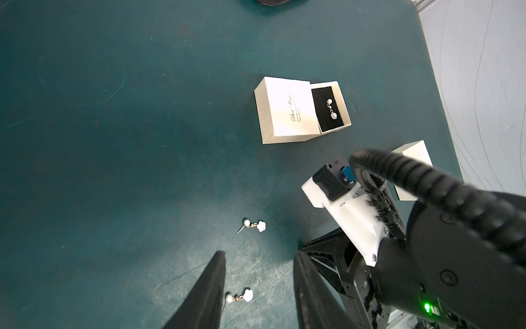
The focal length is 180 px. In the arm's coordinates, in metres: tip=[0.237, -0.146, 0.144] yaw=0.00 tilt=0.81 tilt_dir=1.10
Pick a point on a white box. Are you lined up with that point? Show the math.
White box: pixel (413, 150)
Spot straight below the gripper: (210, 232)
Error right in the picture ≈ 0.382 m
Error up in the picture ≈ 0.125 m
Picture right, in the arm's axes = (cos(yaw), sin(yaw)) = (cos(0.00), sin(0.00)) = (1.000, 0.000)
Picture up, in the arm's axes = (-sin(yaw), cos(yaw)) = (0.000, 1.000)
Move = error right · picture right + error up · picture up = 0.382 · (1.000, 0.000) + 0.125 · (0.000, 1.000) = (0.382, 0.125) m
New position = tip + move = (0.237, -0.146) + (0.382, 0.125) = (0.619, -0.021) m
Length of the move = √(0.382² + 0.125²) = 0.402 m
Lined up (within 0.02 m)? 0.402 ≥ 0.02, so no
